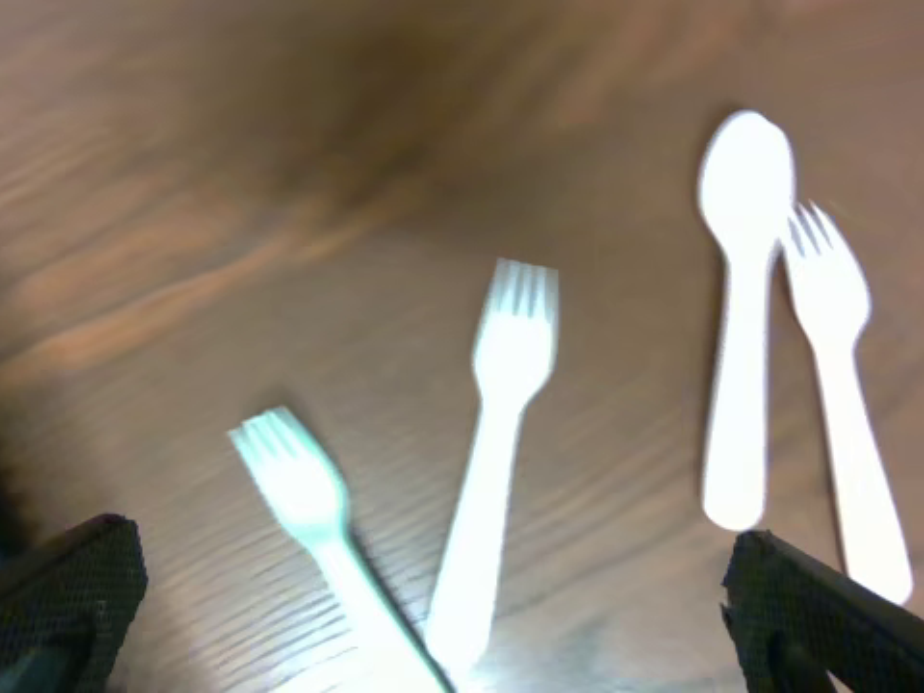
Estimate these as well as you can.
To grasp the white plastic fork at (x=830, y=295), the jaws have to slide right.
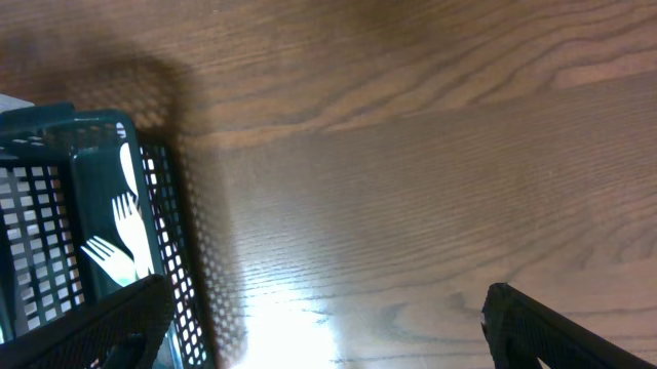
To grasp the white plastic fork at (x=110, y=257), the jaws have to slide left.
